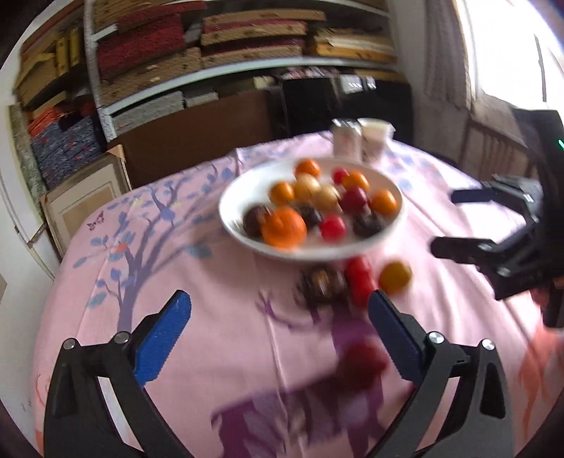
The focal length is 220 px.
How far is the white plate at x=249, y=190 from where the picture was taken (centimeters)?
approx. 34.6 cm
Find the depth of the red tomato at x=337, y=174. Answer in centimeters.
approx. 33.6 cm
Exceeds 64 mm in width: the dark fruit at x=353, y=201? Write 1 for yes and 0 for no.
0
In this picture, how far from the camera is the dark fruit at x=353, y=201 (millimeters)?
approx. 264 mm
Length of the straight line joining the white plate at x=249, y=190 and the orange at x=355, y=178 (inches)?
approx. 6.6 in
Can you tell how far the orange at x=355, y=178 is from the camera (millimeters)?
approx. 303 mm
